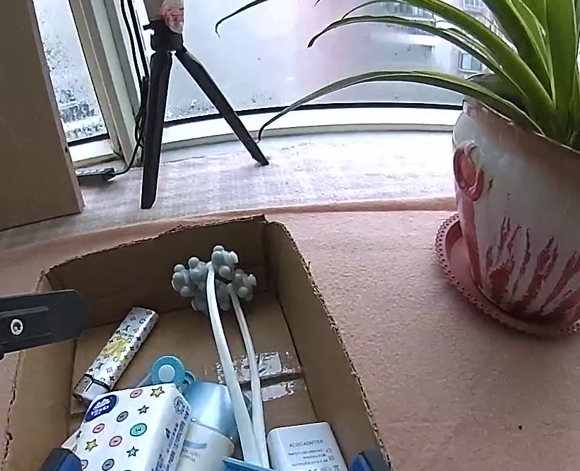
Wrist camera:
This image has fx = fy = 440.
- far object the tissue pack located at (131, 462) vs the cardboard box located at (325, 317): The cardboard box
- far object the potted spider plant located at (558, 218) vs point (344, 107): Point (344, 107)
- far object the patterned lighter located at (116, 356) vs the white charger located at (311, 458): The patterned lighter
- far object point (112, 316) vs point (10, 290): Point (10, 290)
